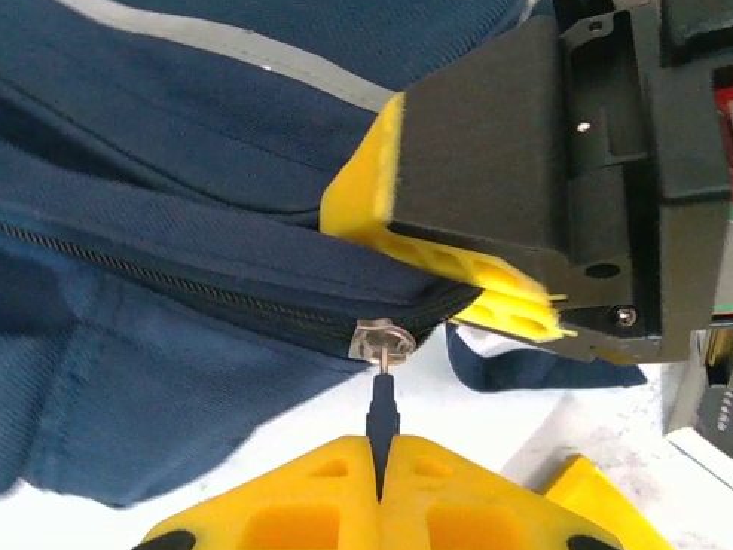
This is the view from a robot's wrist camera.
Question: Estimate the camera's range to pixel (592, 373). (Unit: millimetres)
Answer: 272 mm

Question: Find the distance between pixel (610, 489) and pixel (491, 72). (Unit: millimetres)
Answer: 203 mm

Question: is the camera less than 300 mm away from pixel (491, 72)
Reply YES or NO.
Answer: YES

